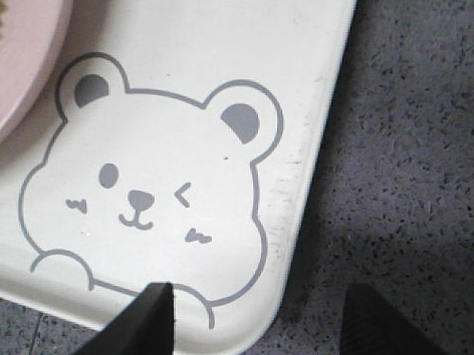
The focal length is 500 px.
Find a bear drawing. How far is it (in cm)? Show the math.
Location: (152, 202)
Edge pixels: (122, 291), (183, 95)
Apparent size = √((183 - 122)² + (291 - 95)²) = 205 px
Actual size ≈ 8.3 cm
Distance from the camera = focal length × actual size / apparent size = 500 × 8.3 / 205 = 20.2 cm
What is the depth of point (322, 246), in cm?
18.9
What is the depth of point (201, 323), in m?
0.190
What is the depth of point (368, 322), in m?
0.100
